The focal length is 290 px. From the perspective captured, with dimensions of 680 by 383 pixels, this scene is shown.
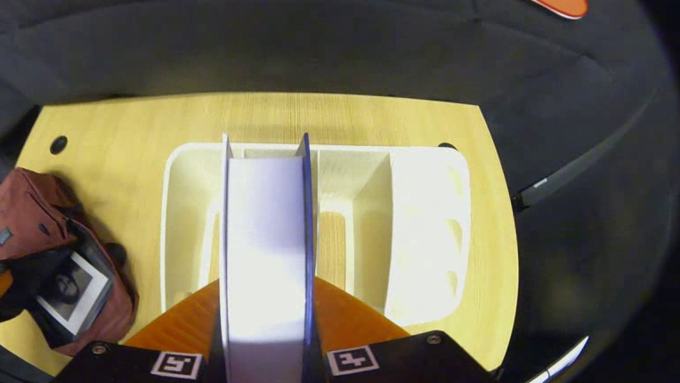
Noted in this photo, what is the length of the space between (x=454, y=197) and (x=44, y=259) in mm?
588

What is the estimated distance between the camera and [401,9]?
9.90 inches

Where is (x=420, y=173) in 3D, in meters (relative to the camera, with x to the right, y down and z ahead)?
(0.090, -0.020, 0.309)

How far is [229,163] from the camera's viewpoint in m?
0.109

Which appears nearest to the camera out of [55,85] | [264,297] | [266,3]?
[264,297]

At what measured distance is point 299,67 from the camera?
15.18 inches

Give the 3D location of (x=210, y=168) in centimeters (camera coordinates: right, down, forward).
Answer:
(-15.7, -3.0, 32.3)

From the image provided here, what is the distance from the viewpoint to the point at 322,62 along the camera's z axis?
0.377m

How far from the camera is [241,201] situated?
0.108 m

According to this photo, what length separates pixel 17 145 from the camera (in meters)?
0.366

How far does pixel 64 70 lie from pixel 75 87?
72 millimetres

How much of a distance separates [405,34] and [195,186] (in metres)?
0.359

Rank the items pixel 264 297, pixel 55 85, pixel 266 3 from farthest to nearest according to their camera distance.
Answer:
pixel 55 85
pixel 266 3
pixel 264 297

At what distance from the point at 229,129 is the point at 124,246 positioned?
12.34 inches

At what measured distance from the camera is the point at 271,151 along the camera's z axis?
0.961ft

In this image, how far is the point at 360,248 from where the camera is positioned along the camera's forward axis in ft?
1.389

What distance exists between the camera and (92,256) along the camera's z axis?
1.032 ft

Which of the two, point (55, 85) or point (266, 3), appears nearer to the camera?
point (266, 3)

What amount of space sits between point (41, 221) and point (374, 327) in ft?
1.659

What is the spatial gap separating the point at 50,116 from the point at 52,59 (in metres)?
0.307

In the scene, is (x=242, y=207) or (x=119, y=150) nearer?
(x=242, y=207)

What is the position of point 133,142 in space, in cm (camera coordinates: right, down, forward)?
(-39.1, -10.2, 43.8)
